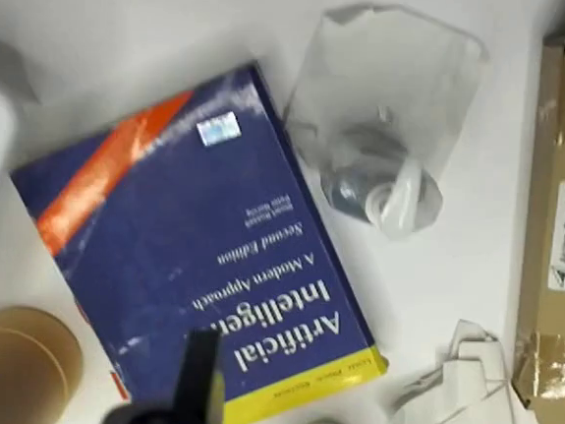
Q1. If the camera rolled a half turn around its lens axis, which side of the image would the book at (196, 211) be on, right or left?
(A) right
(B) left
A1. (A)

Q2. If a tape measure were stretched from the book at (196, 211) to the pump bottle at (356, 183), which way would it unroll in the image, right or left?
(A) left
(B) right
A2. (B)

